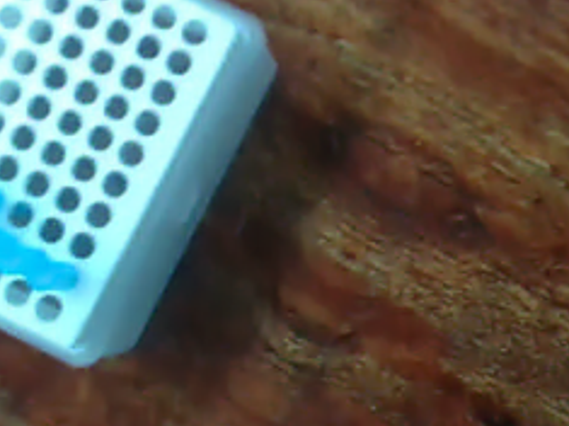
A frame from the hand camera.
Q1. I want to know how far the point at <376, 332> is from the camera. Don't use digits.
A1. Thirty-eight centimetres.

Q2. How far is the point at <521, 327> from me, looking through this camera? Don't use digits.
A2. Thirty-eight centimetres.

Q3. Straight-line distance, the point at <521, 327> to the point at <374, 320>? Don't use digits.
A3. Five centimetres.

Q4. Is the point at <504, 160> less than 90 centimetres out from the lens?
A4. Yep.

Q5. what depth is the point at <161, 405> at
Don't use digits.
A5. Thirty-nine centimetres.

Q6. At what distance from the camera does the point at <90, 173> appear? Don't use digits.
A6. Thirty-four centimetres.

Q7. Determine the distance from the point at <90, 173> to the point at <161, 405>. Don't use digits.
A7. Nine centimetres.

Q8. How far does the point at <504, 160> sit from the point at <495, 378>? Don't use digits.
A8. Eight centimetres.

